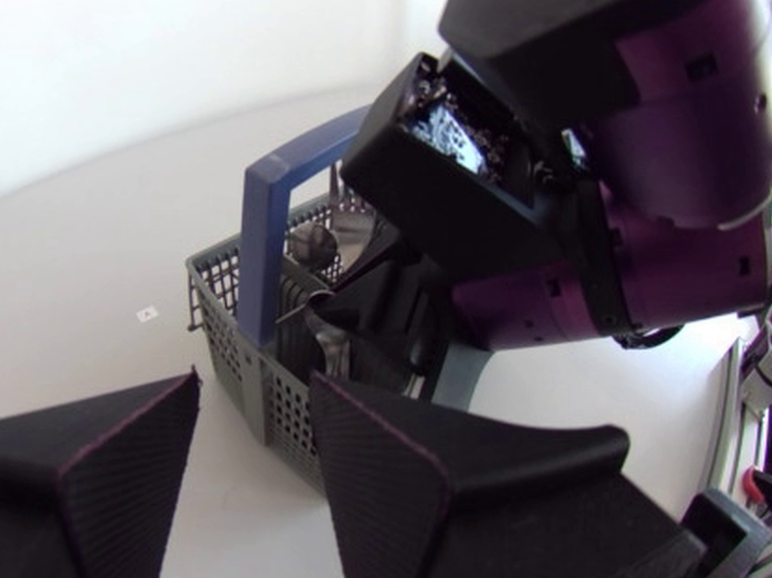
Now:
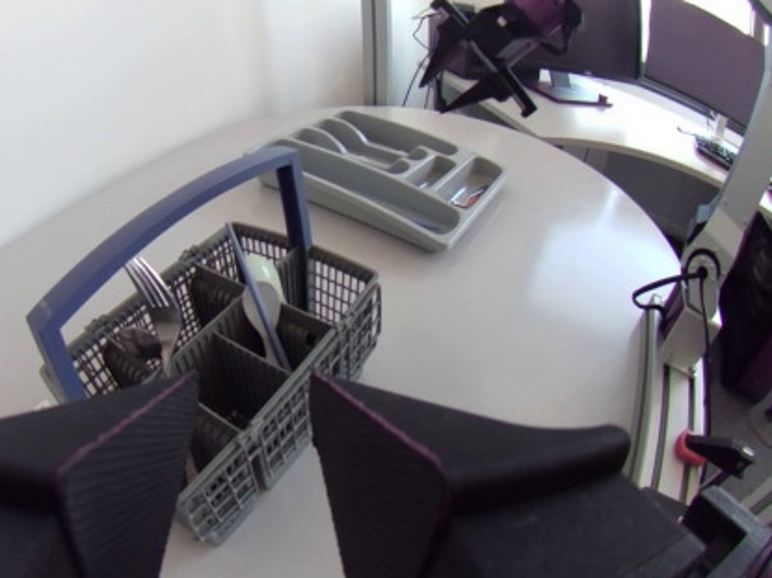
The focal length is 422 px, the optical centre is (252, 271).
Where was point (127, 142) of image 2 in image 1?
[257, 76]
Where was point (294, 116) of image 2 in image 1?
hidden
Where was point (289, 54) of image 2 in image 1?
[421, 31]
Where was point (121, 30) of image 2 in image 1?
out of view
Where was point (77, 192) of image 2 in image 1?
[198, 114]
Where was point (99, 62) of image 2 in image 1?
out of view
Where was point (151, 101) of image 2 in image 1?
[288, 42]
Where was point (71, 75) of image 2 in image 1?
out of view
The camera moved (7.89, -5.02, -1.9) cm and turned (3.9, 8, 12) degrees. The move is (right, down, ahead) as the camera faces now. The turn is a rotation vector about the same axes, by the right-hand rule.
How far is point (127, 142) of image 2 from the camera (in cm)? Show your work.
Match in image 1: (257, 76)
Lens distortion: too large to triangulate
Estimated depth ≈ 78.0 cm
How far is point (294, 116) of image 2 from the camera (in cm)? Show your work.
Match in image 1: hidden, so can't triangulate
Estimated depth ≈ 96.0 cm
